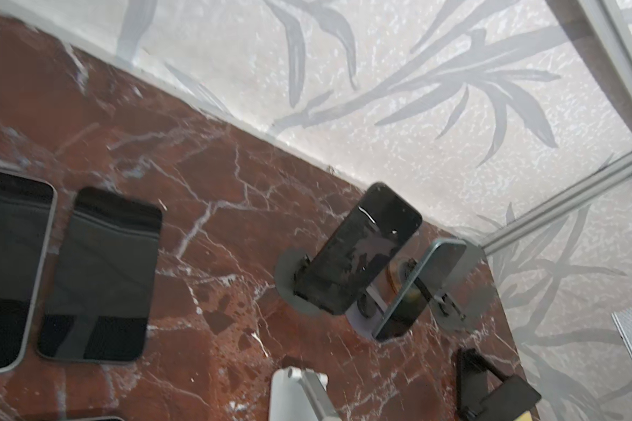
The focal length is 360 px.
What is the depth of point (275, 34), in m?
0.450
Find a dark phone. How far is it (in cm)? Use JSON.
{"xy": [380, 224], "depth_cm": 37.1}
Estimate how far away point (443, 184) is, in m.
0.727
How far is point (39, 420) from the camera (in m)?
0.249
